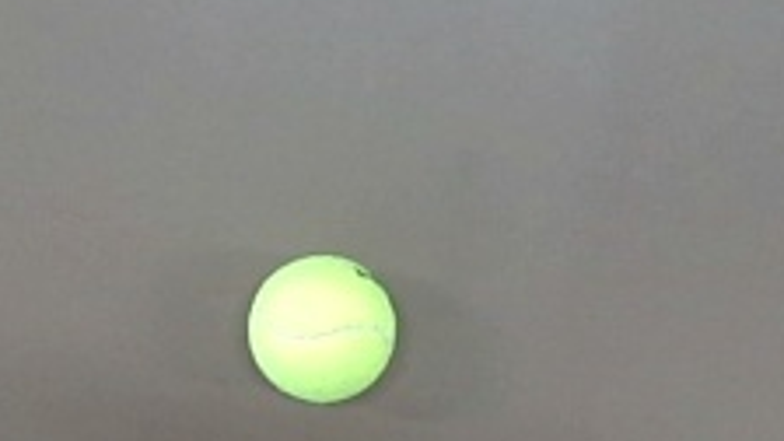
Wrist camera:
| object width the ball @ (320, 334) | 6.7 cm |
